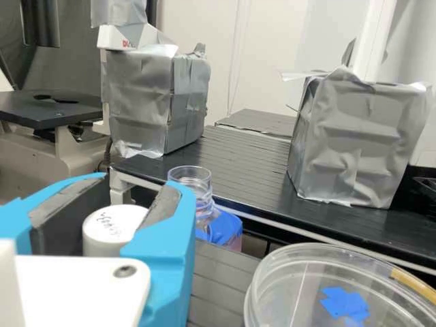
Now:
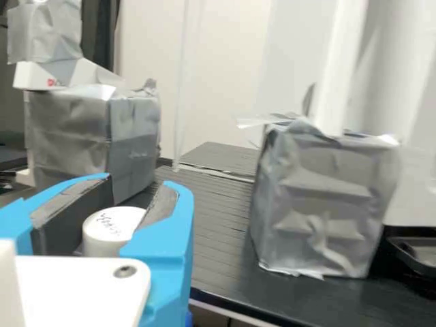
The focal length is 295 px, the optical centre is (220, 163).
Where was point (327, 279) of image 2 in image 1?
[355, 208]
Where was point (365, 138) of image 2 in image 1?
[397, 86]
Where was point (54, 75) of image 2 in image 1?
[127, 38]
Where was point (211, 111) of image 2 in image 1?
[247, 81]
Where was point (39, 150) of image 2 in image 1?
[114, 102]
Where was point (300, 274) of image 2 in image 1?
[331, 202]
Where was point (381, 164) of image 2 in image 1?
[410, 108]
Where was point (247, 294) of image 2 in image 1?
[287, 211]
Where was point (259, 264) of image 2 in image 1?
[297, 194]
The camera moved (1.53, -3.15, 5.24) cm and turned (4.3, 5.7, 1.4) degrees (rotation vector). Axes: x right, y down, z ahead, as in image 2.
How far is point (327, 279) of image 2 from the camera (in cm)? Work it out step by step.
In image 1: (355, 208)
Lens distortion: small
Corrected for the turn = (355, 208) rotated by (-4.3, -5.7, -1.4) degrees = (324, 226)
Parallax in y = 226 - 279 = -53 px
Pixels from centre = 226 - 163 = 63 px
Depth = (focal length × move down - pixels from centre × move ahead) / parallax = (295 × (-3.15) - 63 × 5.24) / (-53) = (-929.25 - 330.12) / (-53) = -1259.37 / (-53) = 23.8 cm
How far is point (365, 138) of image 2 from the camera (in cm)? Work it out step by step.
In image 1: (397, 86)
Lens distortion: small
Corrected for the turn = (397, 86) rotated by (-4.3, -5.7, -1.4) degrees = (355, 109)
Parallax in y = 109 - 138 = -29 px
Pixels from centre = 109 - 163 = -54 px
Depth = (focal length × move down - pixels from centre × move ahead) / parallax = (295 × (-3.15) - (-54) × 5.24) / (-29) = (-929.25 - (-282.96)) / (-29) = -646.29 / (-29) = 22.3 cm
